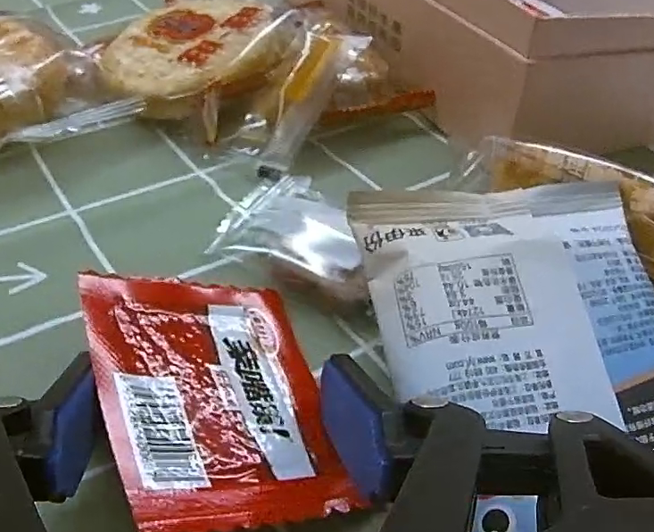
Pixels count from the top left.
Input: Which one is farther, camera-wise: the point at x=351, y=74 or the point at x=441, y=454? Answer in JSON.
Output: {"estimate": "point at x=351, y=74"}
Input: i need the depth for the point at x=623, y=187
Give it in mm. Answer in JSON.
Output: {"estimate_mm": 204}
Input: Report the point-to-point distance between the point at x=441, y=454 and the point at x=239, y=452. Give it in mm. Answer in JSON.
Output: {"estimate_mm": 50}
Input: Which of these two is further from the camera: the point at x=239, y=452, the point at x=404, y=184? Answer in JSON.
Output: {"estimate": "point at x=404, y=184"}
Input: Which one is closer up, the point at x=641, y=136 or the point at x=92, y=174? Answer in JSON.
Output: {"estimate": "point at x=92, y=174"}
